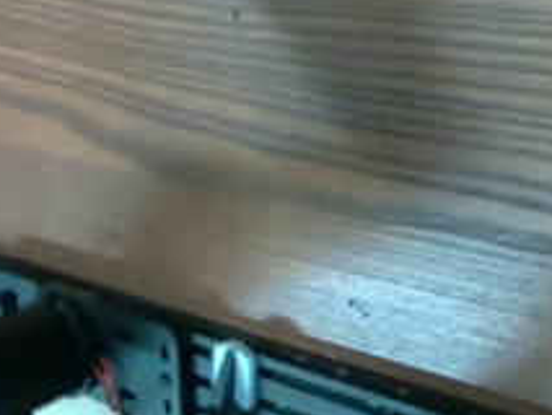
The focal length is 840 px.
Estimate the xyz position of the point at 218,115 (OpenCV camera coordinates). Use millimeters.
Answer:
(-29, -52, 481)

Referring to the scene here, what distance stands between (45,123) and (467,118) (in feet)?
1.021

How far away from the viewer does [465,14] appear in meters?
0.367

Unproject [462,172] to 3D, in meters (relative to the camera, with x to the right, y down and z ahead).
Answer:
(0.088, -0.016, 0.387)

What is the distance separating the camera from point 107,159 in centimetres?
55.2

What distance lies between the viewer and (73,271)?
1.973 ft

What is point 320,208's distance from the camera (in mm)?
449

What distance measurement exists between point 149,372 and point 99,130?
151 mm

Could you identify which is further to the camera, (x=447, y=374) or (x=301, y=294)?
(x=301, y=294)

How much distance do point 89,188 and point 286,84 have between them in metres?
0.182

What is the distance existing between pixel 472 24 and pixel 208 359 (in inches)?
9.85

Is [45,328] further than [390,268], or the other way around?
[45,328]

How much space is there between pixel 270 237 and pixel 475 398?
143 mm

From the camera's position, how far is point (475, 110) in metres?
0.374

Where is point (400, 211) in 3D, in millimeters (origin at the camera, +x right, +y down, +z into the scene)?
(63, 2, 416)

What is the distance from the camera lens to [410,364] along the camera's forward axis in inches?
17.14

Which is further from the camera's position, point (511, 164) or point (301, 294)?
point (301, 294)

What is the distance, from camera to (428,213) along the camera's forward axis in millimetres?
405

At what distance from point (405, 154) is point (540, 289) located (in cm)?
9.2

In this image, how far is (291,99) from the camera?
44.4 centimetres

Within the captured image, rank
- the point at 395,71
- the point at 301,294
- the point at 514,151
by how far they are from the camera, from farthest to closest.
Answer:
1. the point at 301,294
2. the point at 395,71
3. the point at 514,151

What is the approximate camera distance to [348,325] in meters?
0.457

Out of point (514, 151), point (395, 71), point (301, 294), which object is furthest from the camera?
point (301, 294)
